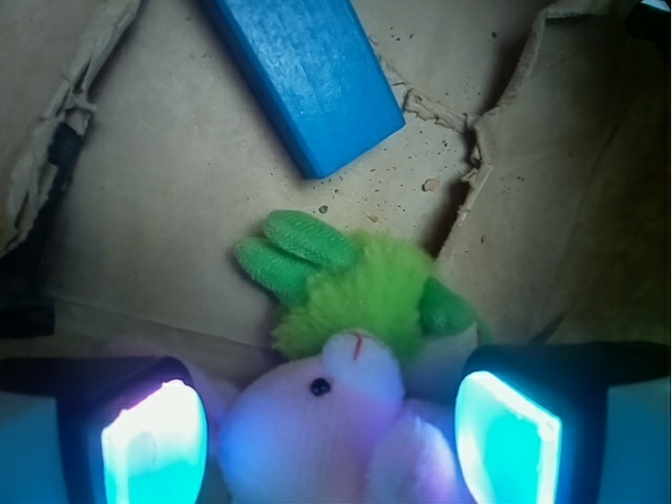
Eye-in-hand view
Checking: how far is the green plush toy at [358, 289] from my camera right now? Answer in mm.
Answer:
89mm
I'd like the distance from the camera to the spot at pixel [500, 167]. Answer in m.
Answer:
0.117m
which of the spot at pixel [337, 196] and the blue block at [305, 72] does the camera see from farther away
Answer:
The spot at pixel [337, 196]
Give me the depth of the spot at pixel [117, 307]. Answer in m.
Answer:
0.090m
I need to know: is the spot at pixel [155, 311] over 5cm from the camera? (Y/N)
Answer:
Y
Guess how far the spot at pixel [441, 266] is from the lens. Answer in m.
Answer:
0.112m
